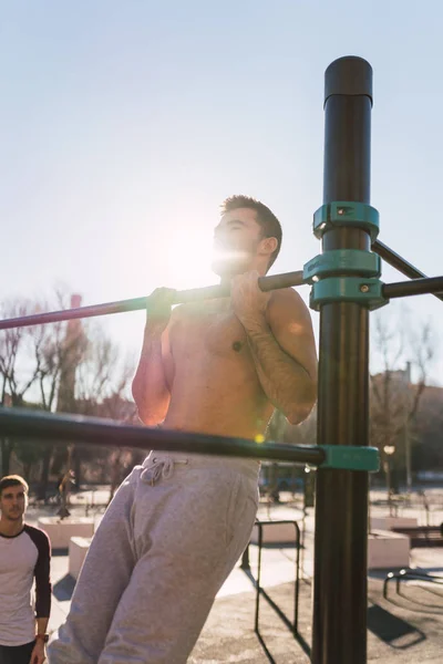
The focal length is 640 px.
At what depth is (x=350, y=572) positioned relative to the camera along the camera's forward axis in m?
1.01

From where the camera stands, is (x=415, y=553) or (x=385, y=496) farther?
(x=385, y=496)

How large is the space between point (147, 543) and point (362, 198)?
86cm

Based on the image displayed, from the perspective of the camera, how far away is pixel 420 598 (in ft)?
26.4

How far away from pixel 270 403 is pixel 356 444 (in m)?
0.59

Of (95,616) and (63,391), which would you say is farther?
(63,391)

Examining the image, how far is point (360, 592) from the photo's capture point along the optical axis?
101cm

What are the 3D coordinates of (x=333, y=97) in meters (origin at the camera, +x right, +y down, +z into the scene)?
(0.21, -0.44, 1.21)

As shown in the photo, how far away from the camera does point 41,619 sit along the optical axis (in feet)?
12.5

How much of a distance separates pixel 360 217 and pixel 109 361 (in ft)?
77.2

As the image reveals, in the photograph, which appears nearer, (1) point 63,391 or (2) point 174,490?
(2) point 174,490

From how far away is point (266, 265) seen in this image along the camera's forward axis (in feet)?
6.06

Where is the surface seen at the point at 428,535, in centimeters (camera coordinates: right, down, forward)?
(475, 468, 1483)

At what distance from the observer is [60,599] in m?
7.62

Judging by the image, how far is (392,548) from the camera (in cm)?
1052

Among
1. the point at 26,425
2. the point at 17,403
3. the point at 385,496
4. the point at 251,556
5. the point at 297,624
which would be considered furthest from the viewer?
the point at 385,496

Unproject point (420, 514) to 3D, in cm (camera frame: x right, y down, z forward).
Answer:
(718, 658, 2327)

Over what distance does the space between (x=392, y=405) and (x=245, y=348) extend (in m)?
33.4

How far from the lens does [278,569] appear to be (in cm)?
1001

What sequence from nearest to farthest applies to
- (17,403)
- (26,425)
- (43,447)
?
(26,425) → (17,403) → (43,447)

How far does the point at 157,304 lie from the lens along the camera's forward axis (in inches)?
57.1

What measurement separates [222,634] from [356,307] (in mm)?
5762

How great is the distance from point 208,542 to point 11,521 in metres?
2.94
